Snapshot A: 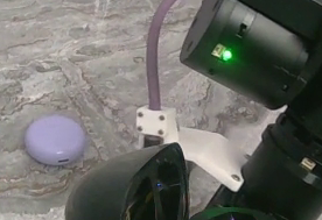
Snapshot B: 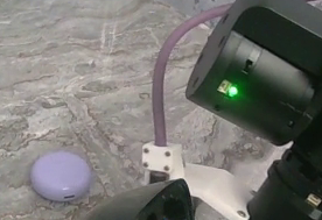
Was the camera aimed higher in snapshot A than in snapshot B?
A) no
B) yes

A) no

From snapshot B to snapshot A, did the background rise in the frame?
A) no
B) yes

B) yes

